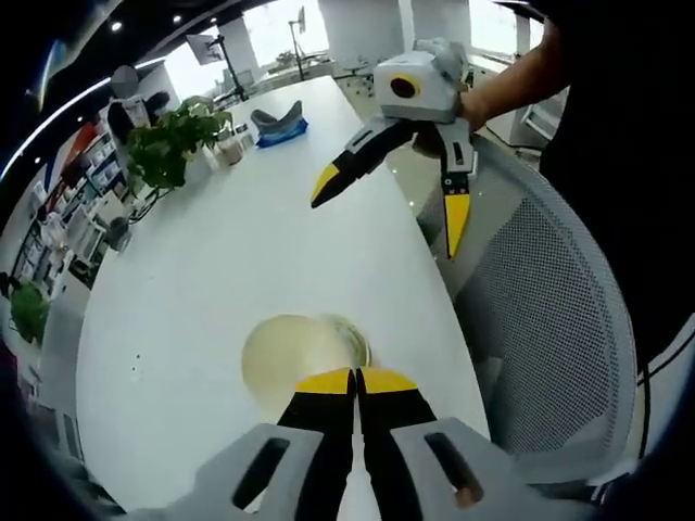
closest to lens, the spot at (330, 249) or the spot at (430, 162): the spot at (330, 249)
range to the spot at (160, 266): 424 mm
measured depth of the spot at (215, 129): 523 mm
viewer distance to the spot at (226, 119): 553 mm
